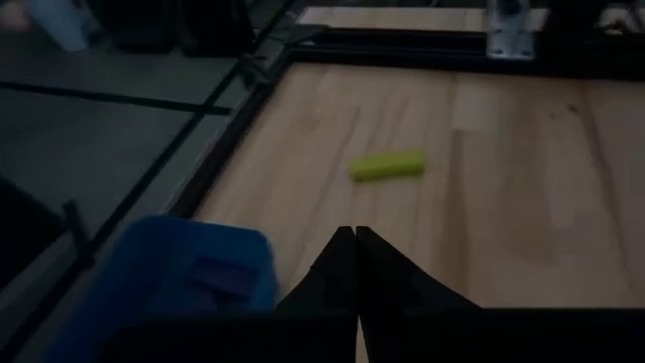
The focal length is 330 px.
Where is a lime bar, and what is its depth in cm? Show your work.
Pixel: (388, 165)
Endpoints: (348, 170), (424, 161)
Size in pixels = √((424 − 348)² + (170 − 161)²) = 77 px
Actual size ≈ 7.8 cm
Depth = focal length × actual size / size in pixels = 330 × 7.8 / 77 = 33.4 cm
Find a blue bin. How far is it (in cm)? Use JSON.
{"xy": [151, 263], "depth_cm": 28.5}
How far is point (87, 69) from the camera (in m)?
2.435
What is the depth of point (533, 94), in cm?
39.2
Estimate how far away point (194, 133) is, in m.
1.790
